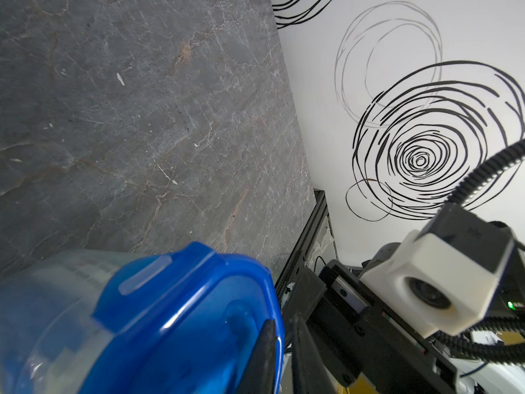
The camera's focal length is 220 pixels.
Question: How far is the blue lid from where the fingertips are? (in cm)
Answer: 4.8

